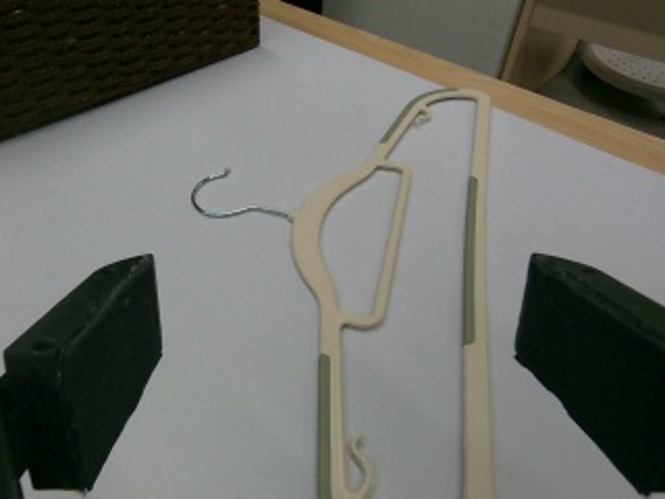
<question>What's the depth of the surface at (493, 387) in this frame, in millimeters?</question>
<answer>Depth: 232mm.</answer>
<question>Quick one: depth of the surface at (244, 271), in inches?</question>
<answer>10.9in.</answer>
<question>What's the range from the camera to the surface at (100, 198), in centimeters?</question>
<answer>Approximately 31.8cm.</answer>
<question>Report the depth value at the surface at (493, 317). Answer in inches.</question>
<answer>That's 10.3in.</answer>
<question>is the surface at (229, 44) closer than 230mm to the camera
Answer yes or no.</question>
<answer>no</answer>
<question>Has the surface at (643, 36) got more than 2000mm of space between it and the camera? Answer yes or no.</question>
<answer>no</answer>
